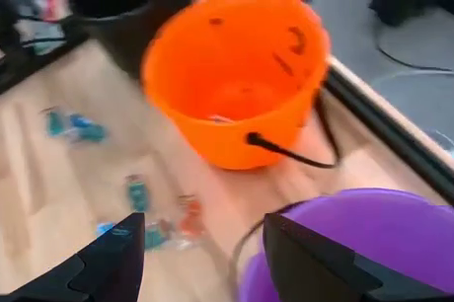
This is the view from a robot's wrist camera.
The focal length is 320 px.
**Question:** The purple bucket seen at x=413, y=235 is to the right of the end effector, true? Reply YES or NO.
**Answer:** YES

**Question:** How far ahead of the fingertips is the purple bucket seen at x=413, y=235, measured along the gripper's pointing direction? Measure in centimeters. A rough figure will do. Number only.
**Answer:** 11

